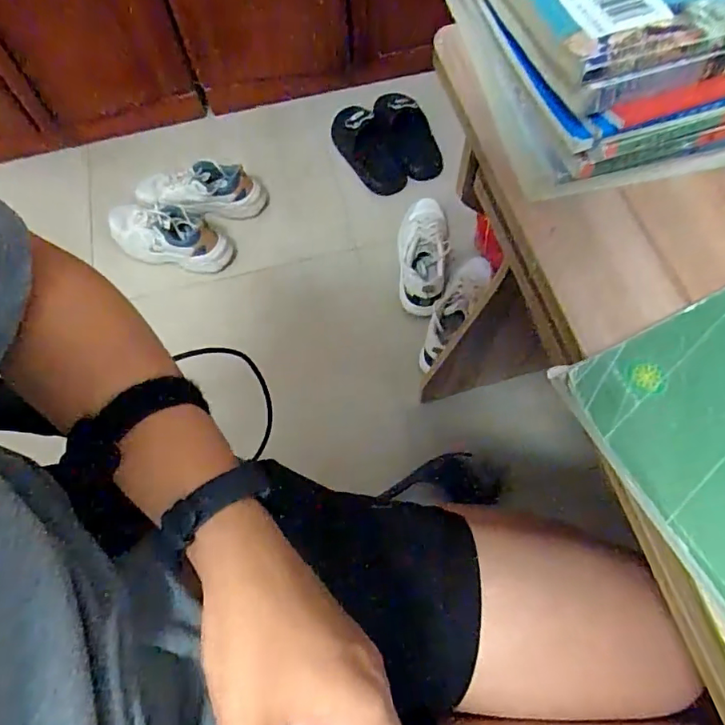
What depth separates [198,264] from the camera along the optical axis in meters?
1.155

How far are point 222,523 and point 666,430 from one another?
0.215m

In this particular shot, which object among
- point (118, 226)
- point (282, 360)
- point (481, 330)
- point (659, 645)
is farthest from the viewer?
point (282, 360)

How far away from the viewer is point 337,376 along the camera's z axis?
1.350 metres

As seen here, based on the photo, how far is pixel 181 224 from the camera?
1128 mm

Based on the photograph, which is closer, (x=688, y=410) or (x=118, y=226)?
(x=688, y=410)

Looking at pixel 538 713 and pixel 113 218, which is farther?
pixel 113 218

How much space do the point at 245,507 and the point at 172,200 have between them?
3.549ft

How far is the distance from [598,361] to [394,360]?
1.065 m

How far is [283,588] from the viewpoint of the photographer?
24.5 centimetres

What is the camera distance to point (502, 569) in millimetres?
391

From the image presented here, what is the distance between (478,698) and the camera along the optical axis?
0.367 m

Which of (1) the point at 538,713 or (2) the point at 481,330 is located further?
(2) the point at 481,330

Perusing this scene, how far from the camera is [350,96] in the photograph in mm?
1387

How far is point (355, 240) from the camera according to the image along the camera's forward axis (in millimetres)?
1194

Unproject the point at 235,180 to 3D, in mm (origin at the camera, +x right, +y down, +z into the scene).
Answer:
(-287, -412, 1172)

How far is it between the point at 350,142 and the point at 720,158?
3.626ft

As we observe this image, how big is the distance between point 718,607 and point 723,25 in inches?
10.04

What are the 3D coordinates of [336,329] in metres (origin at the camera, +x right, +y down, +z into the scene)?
(-0.065, -0.083, 1.293)

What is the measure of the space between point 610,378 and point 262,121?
1.361 m

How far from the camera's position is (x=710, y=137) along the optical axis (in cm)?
27.5

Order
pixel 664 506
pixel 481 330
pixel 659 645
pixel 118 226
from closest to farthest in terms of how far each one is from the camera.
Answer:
pixel 664 506 < pixel 659 645 < pixel 481 330 < pixel 118 226

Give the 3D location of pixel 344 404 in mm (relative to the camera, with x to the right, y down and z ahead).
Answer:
(-48, 112, 1375)
